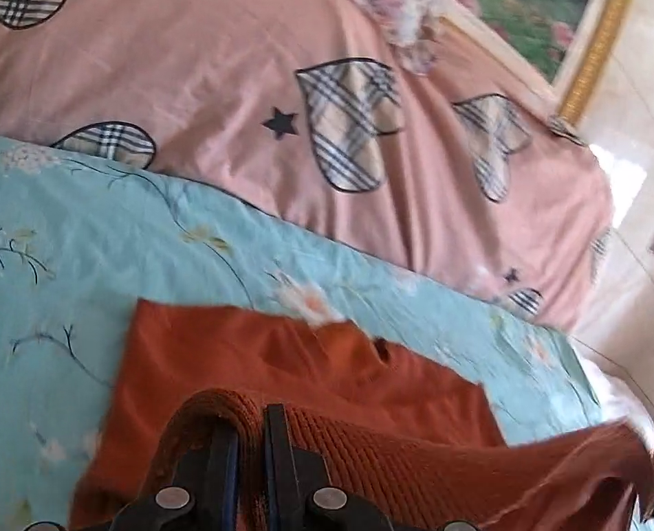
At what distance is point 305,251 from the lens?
598 millimetres

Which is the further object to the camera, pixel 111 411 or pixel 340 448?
pixel 111 411

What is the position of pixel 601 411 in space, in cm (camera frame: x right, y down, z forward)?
(64.8, 30.5, 78.4)

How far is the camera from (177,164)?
53.0 centimetres

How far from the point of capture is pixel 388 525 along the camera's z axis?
6.9 cm

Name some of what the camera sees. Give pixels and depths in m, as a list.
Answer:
- orange sweater (258, 353): 0.384 m
- pink quilt (224, 51): 0.467 m

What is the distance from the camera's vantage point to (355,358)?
0.46 m

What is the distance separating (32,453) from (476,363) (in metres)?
0.60

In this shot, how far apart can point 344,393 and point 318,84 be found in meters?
0.38

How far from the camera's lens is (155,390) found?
0.28 meters

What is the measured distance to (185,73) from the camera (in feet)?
1.53

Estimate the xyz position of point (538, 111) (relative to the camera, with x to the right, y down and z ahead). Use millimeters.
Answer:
(491, -351, 836)

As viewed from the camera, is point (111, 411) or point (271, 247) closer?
point (111, 411)

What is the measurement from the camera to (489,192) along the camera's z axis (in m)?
0.72

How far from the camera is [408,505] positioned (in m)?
0.11

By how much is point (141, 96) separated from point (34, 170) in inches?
6.34

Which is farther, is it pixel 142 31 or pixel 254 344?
pixel 142 31

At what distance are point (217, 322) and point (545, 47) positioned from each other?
0.95 metres
